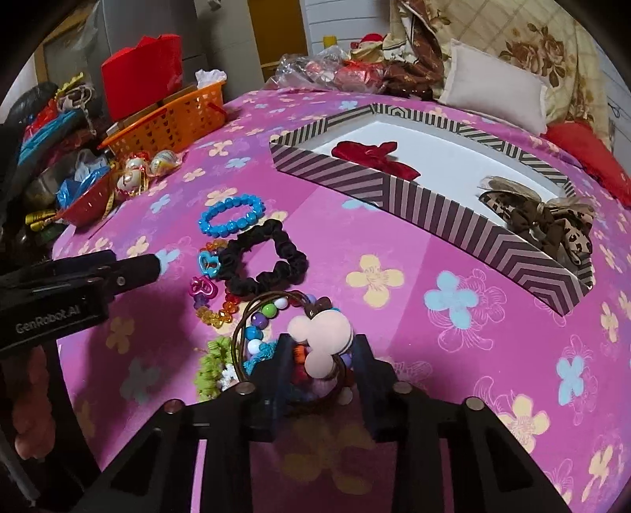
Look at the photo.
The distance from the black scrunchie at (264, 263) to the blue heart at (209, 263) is 4.2 cm.
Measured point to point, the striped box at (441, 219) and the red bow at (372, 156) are 10.5 cm apart.
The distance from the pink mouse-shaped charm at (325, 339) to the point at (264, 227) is 10.9 cm.
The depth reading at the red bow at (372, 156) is 21.6 cm.
